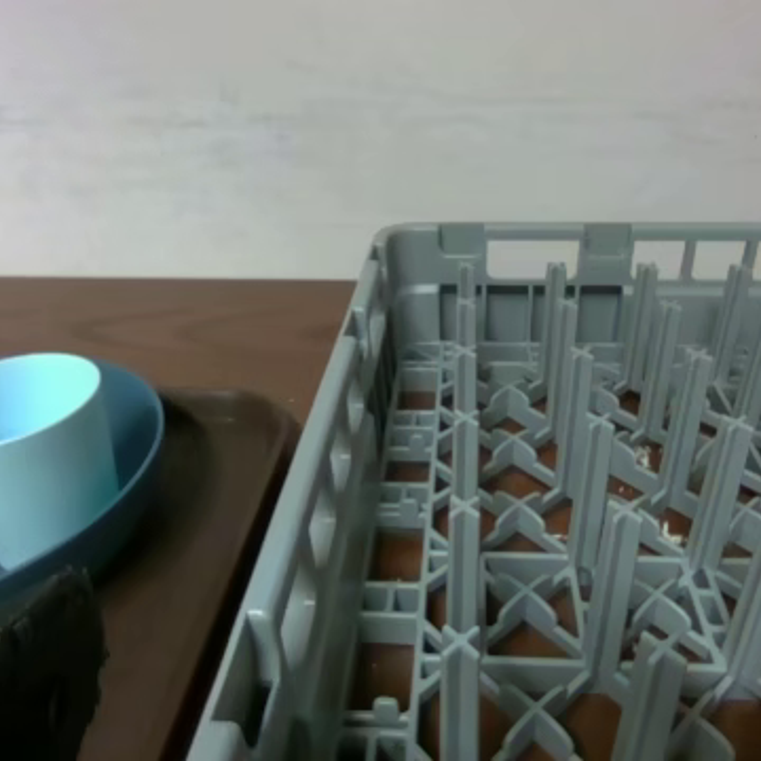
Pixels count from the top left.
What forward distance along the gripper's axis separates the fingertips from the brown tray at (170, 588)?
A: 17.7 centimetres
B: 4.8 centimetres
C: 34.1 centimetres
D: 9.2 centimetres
A
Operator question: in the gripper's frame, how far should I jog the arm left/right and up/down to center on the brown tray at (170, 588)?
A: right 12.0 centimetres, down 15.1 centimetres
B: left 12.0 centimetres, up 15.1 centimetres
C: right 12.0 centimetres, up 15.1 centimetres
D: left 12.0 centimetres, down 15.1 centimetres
D
